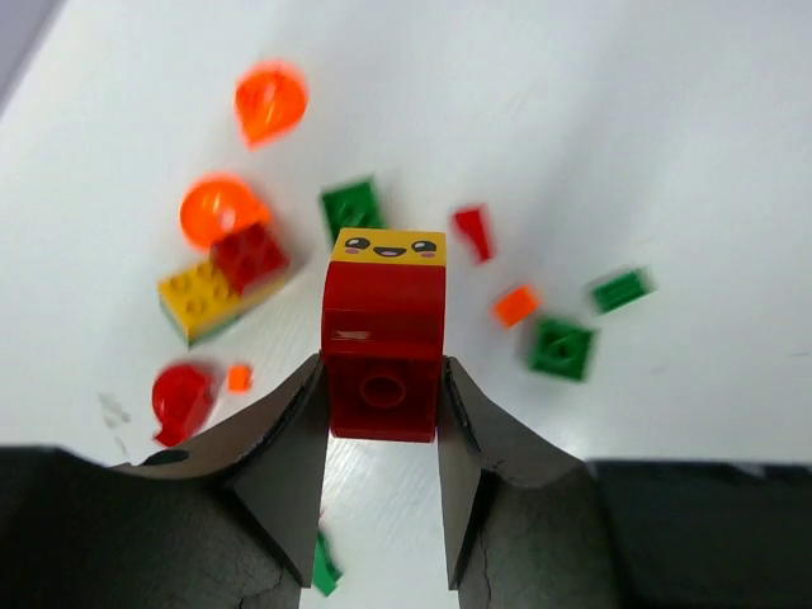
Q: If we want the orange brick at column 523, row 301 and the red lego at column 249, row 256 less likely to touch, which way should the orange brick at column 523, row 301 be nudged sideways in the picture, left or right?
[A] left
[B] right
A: [B] right
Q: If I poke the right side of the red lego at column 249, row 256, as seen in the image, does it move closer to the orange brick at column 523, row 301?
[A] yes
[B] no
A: [B] no
